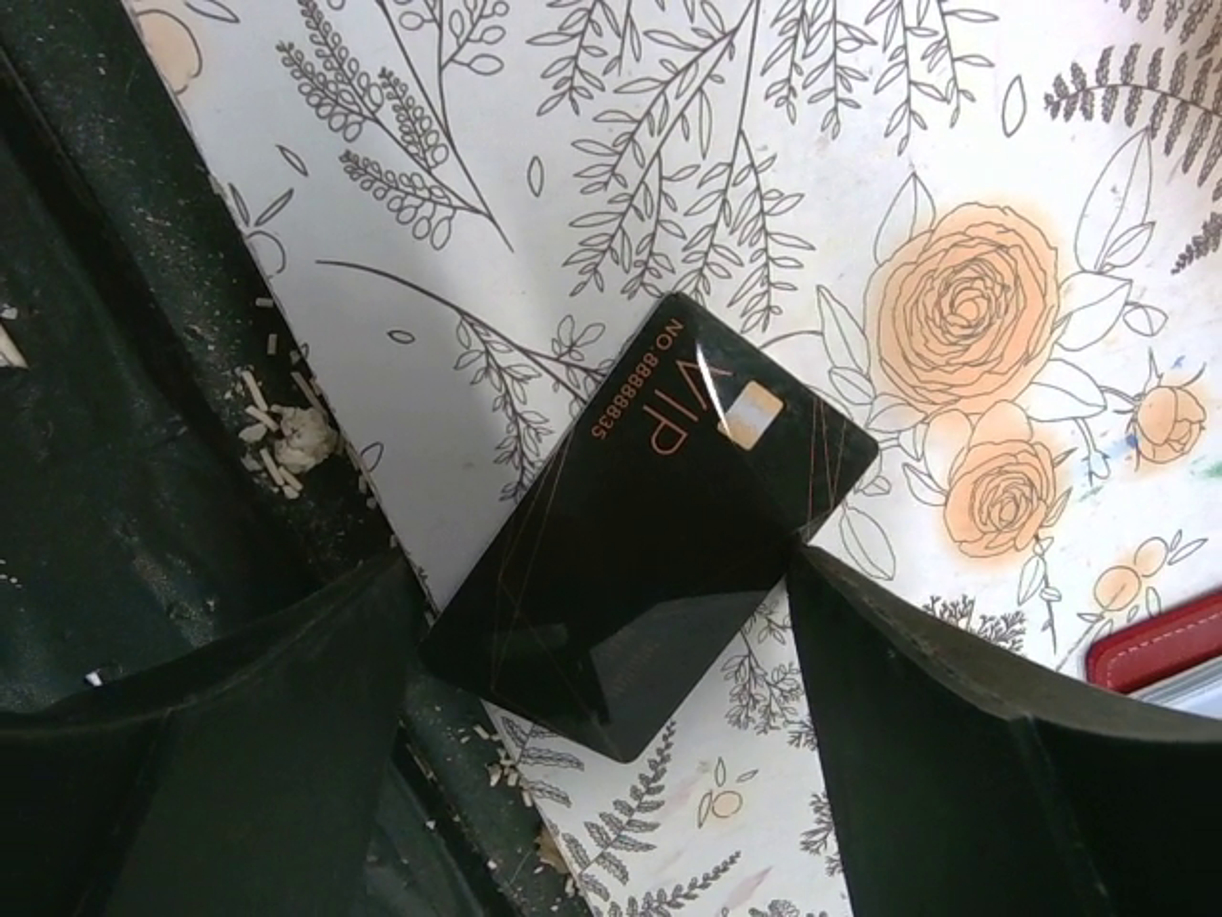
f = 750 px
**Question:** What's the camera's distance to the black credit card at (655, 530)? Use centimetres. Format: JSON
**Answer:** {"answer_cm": 14.2}

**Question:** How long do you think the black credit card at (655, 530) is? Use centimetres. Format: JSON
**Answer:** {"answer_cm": 8.5}

